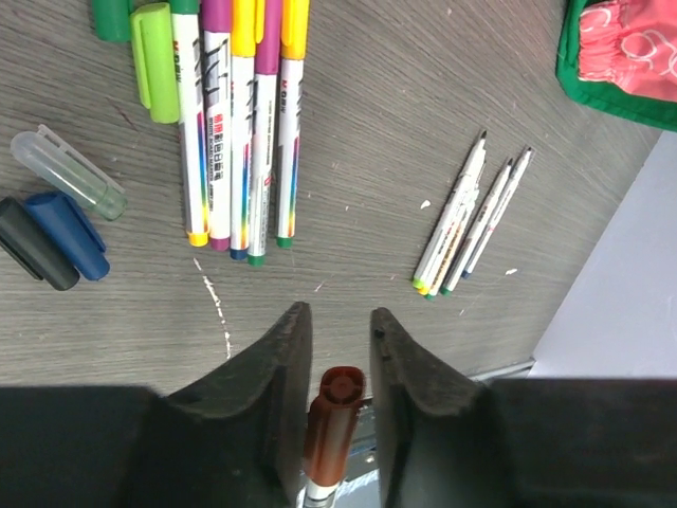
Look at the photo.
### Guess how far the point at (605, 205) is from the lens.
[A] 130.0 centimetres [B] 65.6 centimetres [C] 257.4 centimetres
[B] 65.6 centimetres

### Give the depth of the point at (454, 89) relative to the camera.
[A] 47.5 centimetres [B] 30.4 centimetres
[B] 30.4 centimetres

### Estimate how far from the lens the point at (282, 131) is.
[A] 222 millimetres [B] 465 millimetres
[A] 222 millimetres

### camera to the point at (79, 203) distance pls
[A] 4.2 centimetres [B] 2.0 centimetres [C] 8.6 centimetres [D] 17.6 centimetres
[D] 17.6 centimetres

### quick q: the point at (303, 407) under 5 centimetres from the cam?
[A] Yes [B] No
[B] No

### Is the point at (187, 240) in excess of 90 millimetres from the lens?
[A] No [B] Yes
[B] Yes

